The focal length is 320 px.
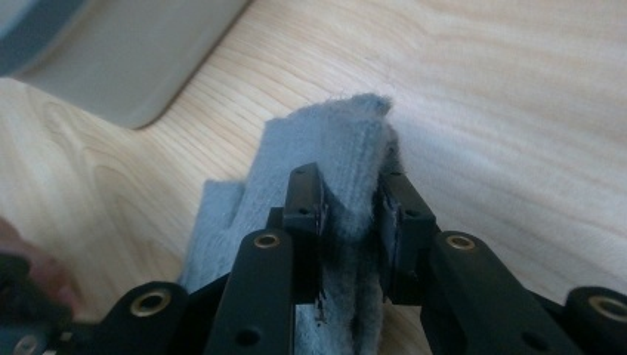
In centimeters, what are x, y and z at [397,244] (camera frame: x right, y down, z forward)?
(2.0, 1.6, 7.6)

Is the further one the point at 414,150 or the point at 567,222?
the point at 414,150

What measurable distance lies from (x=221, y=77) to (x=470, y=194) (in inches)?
6.57

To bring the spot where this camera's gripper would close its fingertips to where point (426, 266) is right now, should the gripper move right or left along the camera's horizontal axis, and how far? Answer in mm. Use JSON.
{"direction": "right", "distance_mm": 17}

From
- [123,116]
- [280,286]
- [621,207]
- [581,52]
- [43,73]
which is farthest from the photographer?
[123,116]

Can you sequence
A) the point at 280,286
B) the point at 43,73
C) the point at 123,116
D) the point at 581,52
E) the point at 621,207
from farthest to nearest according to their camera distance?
the point at 123,116 → the point at 43,73 → the point at 581,52 → the point at 621,207 → the point at 280,286

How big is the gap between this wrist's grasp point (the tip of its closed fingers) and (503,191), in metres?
0.067

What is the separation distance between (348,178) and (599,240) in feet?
0.301

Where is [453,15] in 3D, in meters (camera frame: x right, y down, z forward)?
(0.071, -0.082, 0.162)

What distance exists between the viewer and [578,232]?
0.363 ft

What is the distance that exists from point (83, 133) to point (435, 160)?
0.852 feet

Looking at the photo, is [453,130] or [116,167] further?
[116,167]

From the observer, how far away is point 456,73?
0.493 feet

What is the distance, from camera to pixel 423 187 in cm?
13.7

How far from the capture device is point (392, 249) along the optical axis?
77 mm

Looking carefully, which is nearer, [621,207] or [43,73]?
[621,207]

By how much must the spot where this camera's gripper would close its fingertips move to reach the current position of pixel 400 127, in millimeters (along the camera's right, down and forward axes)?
(32, -30, 39)

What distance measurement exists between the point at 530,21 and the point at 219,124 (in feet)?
0.556

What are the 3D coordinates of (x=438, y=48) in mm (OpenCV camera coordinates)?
(62, -64, 159)

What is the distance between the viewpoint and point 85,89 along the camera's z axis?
7.10 inches

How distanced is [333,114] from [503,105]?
0.084 metres

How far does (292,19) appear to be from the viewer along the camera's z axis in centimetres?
20.7

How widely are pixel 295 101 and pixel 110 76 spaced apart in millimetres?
107

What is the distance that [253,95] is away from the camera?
0.640ft

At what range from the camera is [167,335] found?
0.164ft

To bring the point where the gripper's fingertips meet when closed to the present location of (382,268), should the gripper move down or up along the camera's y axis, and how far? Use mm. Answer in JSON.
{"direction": "down", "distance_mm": 17}

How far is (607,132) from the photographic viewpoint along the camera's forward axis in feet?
0.389
